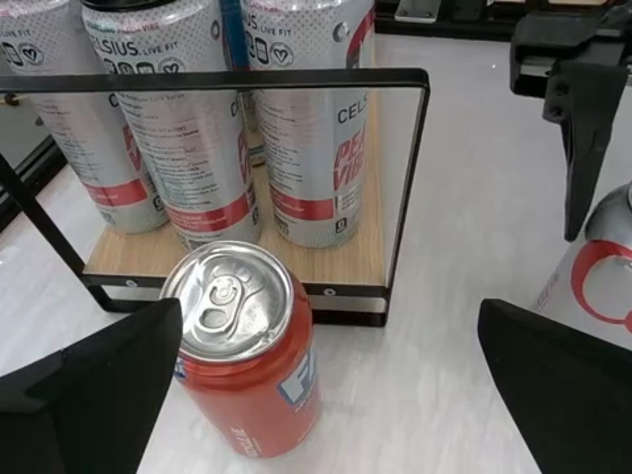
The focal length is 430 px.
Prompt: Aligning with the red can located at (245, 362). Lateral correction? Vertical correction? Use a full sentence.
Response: Getting the TCP in line with the red can located at (245, 362) takes 2.5 centimeters to the left and 3.8 centimeters down.

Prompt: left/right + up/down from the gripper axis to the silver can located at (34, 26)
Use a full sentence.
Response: In the tool frame, pointing the fingers straight at the silver can located at (34, 26) calls for a shift of 12.1 centimeters to the left and 8.1 centimeters up.

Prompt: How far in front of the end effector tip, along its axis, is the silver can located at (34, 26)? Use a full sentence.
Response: The remaining forward travel before the fingers are even with the silver can located at (34, 26) is 10.8 centimeters.

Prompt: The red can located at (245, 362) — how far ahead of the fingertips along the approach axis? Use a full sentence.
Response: Counting only the direction the gripper points, the red can located at (245, 362) is ahead of the jaw tips by 3.2 centimeters.

